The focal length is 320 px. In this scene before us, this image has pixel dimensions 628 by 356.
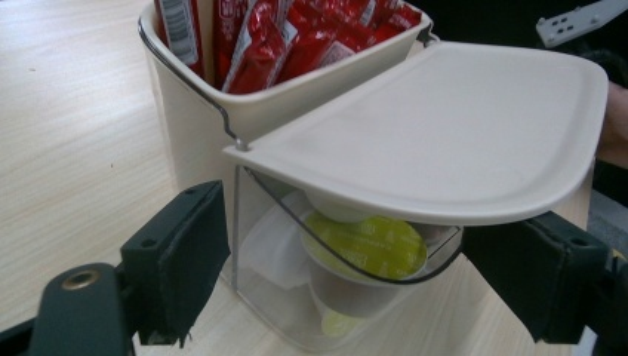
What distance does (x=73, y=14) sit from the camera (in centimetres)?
35.2

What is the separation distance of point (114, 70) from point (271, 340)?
0.938 feet

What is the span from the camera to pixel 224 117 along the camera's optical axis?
10.1 cm

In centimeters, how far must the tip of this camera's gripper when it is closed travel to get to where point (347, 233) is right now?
2.9

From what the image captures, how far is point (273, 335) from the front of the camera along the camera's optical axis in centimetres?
18.7

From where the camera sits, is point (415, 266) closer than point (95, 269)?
No

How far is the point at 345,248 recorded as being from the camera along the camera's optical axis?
13.0cm

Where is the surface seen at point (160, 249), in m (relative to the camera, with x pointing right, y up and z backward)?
(-0.031, -0.014, -0.064)

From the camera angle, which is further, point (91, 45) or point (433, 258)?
point (91, 45)

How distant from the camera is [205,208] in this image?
8.2 centimetres

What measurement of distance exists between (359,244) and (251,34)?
0.295 ft

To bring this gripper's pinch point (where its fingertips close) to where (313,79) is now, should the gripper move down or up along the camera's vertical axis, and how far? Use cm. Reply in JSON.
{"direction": "up", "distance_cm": 4.5}

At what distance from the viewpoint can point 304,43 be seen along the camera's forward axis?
12.4 centimetres

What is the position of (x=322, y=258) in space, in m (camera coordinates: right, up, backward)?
(0.003, -0.030, -0.121)

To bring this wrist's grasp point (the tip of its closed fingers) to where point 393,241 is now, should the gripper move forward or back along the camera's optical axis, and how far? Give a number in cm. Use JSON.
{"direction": "forward", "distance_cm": 2.3}

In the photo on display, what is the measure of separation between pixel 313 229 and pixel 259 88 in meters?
0.062

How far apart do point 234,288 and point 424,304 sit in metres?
0.130

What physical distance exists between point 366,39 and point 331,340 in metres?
0.167

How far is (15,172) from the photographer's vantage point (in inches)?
8.49

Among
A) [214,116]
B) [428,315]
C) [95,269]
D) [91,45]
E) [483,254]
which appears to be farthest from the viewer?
[91,45]

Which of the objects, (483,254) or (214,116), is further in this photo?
(214,116)

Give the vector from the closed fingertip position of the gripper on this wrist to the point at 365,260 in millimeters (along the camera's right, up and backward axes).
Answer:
(10, -24, -11)

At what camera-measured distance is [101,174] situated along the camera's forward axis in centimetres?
23.0

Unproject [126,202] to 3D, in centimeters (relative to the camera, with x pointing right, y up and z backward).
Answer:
(-12.9, -1.7, -22.1)

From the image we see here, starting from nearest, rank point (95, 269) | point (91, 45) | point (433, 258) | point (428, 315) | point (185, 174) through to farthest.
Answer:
point (95, 269)
point (433, 258)
point (185, 174)
point (428, 315)
point (91, 45)

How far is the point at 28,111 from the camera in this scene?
0.252m

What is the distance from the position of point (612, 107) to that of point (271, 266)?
0.317 metres
